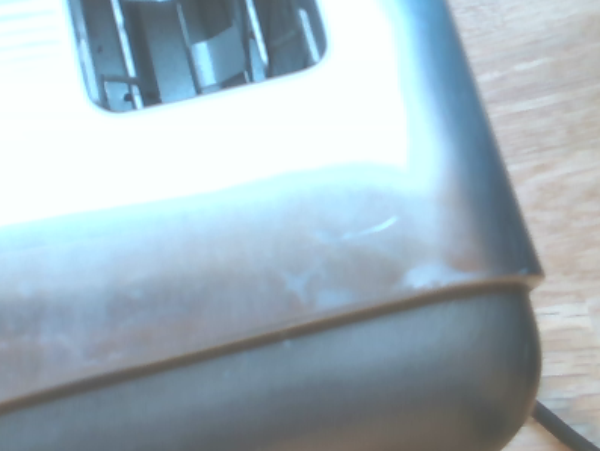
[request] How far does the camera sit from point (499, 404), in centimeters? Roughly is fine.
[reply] I'd estimate 14 centimeters.
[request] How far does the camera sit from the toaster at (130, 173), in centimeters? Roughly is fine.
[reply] I'd estimate 13 centimeters.
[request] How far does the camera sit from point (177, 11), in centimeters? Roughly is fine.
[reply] I'd estimate 23 centimeters.
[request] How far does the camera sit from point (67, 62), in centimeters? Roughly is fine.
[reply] I'd estimate 14 centimeters.
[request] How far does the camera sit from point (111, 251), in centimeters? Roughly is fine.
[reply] I'd estimate 13 centimeters.
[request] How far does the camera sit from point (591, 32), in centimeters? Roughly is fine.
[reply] I'd estimate 34 centimeters.
